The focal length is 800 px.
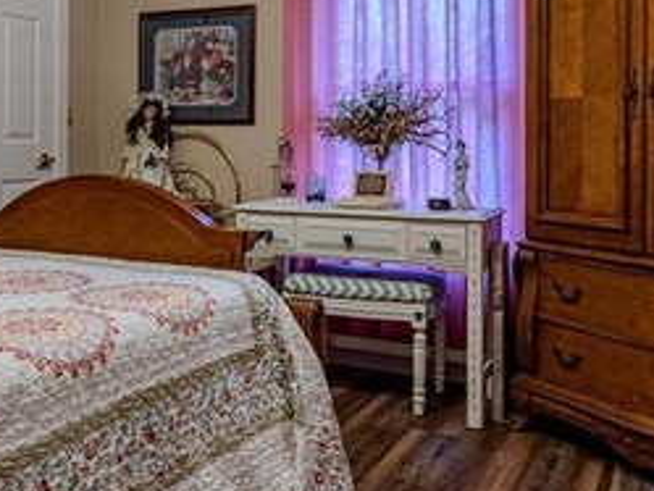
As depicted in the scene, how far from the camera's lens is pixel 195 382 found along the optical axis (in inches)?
74.8

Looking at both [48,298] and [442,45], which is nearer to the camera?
[48,298]

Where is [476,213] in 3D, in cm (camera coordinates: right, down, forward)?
(58, -14, 335)

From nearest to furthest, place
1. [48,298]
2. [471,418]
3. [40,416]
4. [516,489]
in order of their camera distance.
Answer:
1. [40,416]
2. [48,298]
3. [516,489]
4. [471,418]

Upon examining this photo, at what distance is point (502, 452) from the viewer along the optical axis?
121 inches

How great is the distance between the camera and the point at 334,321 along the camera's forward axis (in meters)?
4.06

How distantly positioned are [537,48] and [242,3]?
1618mm

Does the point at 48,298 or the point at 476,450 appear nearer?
the point at 48,298

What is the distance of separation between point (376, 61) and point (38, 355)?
8.60 feet

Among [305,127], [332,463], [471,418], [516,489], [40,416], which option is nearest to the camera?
[40,416]

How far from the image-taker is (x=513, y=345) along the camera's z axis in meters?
3.65

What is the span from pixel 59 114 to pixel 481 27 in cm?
219

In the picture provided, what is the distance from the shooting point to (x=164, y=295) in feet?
6.62

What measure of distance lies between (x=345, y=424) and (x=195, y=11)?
7.32 feet

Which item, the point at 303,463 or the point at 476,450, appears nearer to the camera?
the point at 303,463

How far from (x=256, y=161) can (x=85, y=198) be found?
1601 mm

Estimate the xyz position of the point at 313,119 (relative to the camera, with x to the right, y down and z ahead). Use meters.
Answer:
(-0.07, -0.62, 3.89)

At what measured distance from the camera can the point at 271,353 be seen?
2218mm

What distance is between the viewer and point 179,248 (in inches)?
96.9

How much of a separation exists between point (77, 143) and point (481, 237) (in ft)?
7.51

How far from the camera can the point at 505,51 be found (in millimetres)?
3555

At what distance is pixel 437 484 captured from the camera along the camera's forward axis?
9.13 feet

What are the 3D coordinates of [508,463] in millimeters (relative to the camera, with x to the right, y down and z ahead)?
(596, 725, 2986)
